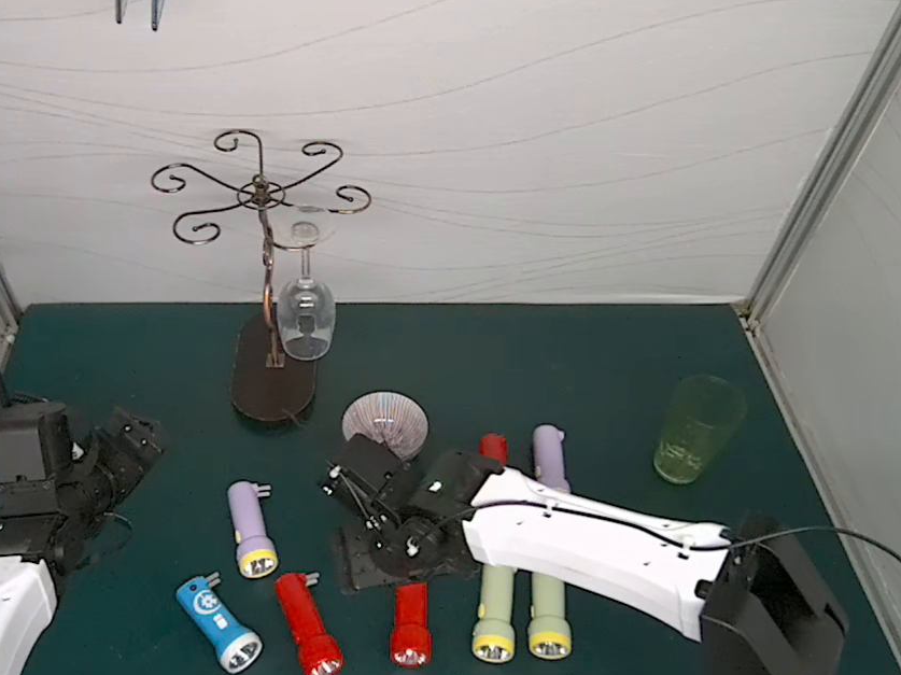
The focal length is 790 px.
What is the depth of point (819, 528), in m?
1.008
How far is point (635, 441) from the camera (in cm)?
105.7
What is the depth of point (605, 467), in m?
1.042
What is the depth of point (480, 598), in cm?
91.6
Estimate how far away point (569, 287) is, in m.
1.233
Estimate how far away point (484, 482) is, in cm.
60.8
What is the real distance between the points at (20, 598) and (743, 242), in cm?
110.4
